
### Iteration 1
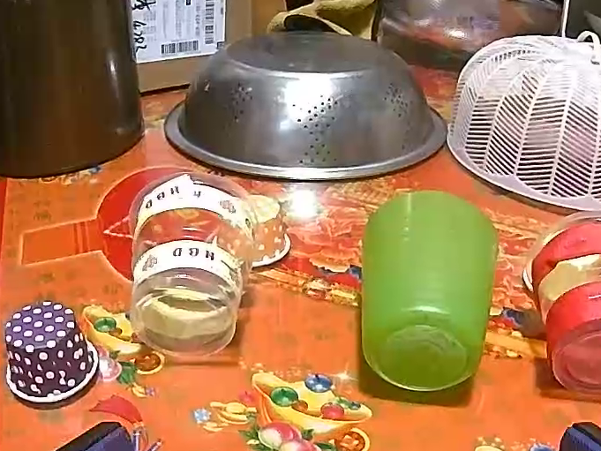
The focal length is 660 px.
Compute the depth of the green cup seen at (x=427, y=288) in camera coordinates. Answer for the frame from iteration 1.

About 28.6 centimetres


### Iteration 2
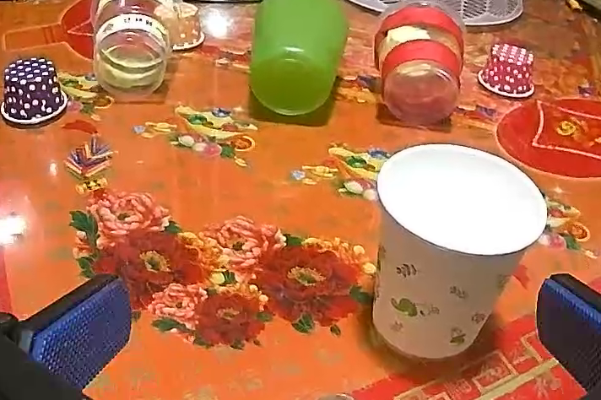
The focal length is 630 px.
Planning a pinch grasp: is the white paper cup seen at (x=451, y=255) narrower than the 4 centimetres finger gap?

No

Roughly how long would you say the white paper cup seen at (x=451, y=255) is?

About 9.2 centimetres

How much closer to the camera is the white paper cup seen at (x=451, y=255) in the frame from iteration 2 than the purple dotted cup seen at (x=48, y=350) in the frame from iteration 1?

5.8 centimetres

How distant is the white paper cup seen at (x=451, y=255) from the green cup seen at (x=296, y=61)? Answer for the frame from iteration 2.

About 21.2 centimetres

